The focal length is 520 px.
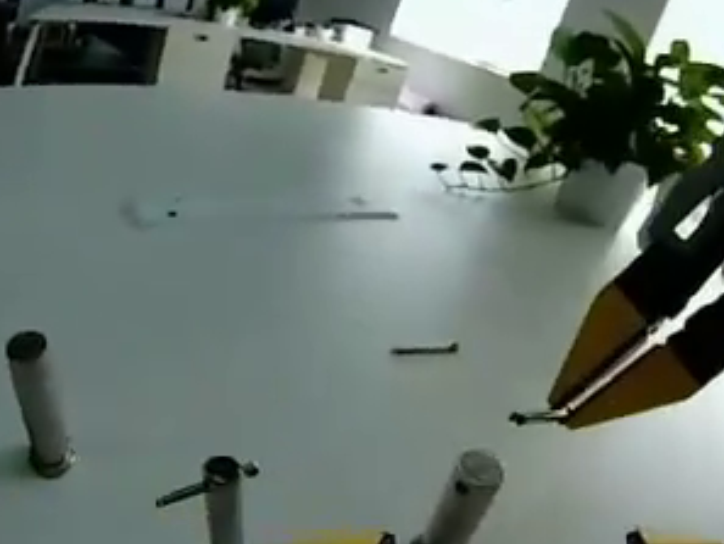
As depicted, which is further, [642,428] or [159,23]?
[159,23]

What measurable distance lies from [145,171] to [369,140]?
0.464 metres

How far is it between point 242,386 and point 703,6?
9.098 ft

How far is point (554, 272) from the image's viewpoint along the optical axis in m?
0.562

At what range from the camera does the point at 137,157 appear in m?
0.563

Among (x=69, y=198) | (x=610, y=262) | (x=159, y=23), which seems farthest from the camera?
(x=159, y=23)

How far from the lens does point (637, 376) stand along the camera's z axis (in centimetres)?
14.8

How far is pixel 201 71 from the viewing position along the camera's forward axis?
8.779ft

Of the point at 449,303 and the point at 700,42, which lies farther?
the point at 700,42

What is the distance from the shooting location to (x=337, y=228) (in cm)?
51.7

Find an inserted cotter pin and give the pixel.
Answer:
[188,496]

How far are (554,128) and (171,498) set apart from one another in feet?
2.504

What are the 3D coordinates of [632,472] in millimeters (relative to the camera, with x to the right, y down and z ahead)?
(170, 130, 281)

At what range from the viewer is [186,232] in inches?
16.86

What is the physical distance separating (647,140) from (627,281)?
651 millimetres

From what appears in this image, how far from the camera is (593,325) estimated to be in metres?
0.160

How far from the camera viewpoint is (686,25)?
6.661 ft

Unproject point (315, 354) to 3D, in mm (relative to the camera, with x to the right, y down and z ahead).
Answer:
(-30, 52, 327)

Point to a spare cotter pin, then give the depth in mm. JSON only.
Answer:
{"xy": [427, 352], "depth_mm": 358}
